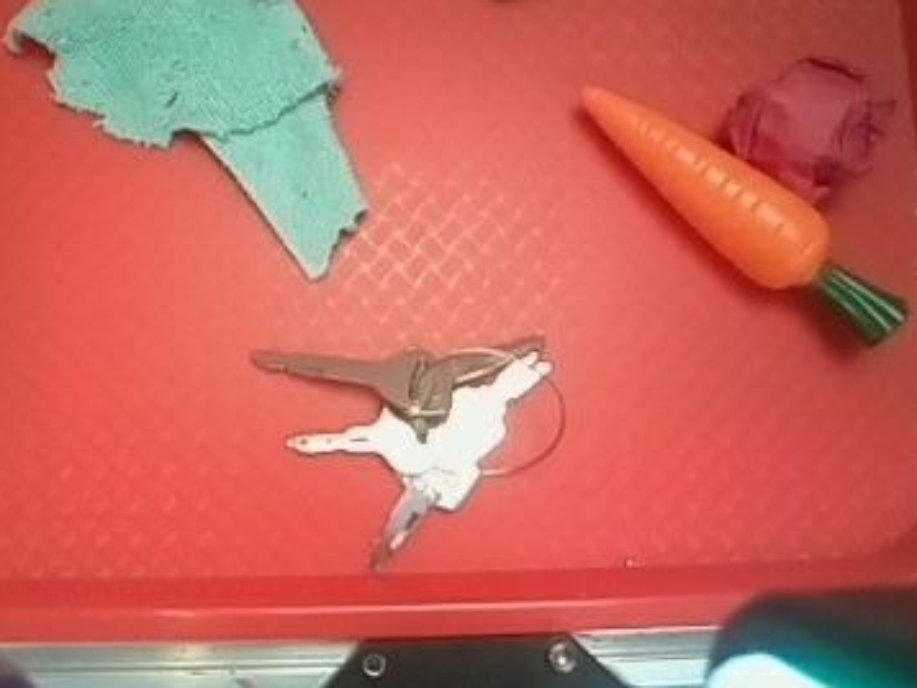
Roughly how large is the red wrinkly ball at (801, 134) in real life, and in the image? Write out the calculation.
Real size ≈ 4.3 cm
Edge pixels: (773, 180), (846, 65)
Size in pixels = √((846 − 773)² + (180 − 65)²) = 136 px
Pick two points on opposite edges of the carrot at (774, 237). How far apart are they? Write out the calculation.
Real size ≈ 12.4 cm
Edge pixels: (595, 88), (889, 333)
Size in pixels = √((889 − 595)² + (333 − 88)²) = 383 px
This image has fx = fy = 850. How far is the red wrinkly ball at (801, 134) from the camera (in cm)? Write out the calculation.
Distance = focal length × real size / size in pixels = 850 × 4.3 / 136 = 26.9 cm
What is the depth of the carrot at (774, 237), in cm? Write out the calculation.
Distance = focal length × real size / size in pixels = 850 × 12.4 / 383 = 27.5 cm
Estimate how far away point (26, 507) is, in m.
0.287
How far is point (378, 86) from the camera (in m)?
0.294
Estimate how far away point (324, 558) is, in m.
0.286
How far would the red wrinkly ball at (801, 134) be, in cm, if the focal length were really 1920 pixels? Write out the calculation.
Distance = focal length × real size / size in pixels = 1920 × 4.3 / 136 = 60.7 cm
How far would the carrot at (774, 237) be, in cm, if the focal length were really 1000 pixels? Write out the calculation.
Distance = focal length × real size / size in pixels = 1000 × 12.4 / 383 = 32.4 cm
